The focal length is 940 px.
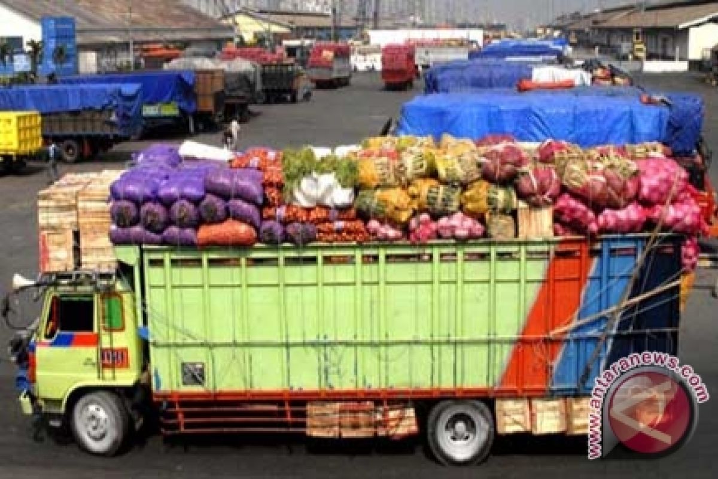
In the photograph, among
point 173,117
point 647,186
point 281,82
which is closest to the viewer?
point 647,186

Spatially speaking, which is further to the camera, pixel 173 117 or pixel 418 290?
pixel 173 117

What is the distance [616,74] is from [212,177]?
1333 inches

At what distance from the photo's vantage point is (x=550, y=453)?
11422 millimetres

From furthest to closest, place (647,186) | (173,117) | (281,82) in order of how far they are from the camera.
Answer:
(281,82) → (173,117) → (647,186)

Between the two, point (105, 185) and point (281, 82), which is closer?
point (105, 185)

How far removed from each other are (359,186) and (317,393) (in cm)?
245

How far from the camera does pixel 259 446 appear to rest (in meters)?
11.8

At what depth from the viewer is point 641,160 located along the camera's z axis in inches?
438

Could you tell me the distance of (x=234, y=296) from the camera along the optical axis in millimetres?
10766

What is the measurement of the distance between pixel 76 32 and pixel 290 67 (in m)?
19.6

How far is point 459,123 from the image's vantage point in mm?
22688

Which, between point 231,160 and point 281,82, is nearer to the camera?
point 231,160

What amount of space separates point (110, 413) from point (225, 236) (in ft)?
8.98

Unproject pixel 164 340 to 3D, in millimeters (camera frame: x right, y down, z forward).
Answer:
(-2262, 1182, 10961)

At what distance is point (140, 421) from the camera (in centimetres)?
1155

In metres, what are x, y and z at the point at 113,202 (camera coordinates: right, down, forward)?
(-2.78, -0.42, 10.69)

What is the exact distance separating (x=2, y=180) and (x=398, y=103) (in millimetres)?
36319

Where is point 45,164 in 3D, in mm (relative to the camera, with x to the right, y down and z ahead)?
(-12906, -3088, 38688)

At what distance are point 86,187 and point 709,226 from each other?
14.1 m

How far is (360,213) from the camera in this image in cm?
1065

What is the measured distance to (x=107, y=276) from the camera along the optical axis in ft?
36.6

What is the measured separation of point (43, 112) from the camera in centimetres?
3853
